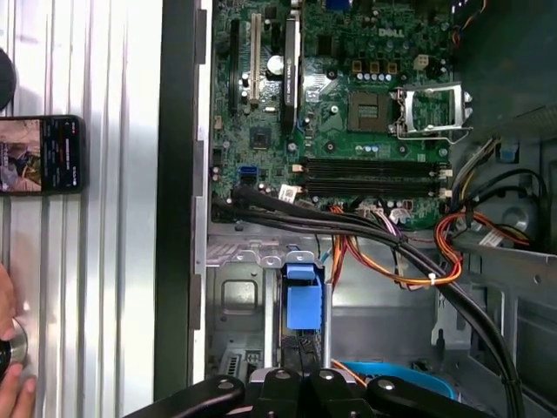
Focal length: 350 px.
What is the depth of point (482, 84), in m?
0.314
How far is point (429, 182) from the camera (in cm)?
35.0
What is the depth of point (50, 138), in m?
0.342
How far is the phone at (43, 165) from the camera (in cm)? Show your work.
Real span ≈ 7.8 cm
Endpoints: (43, 116), (43, 193)
Apparent span = 193 − 116 = 77 px
Depth = focal length × real span / apparent span = 350 × 7.8 / 77 = 35.5 cm
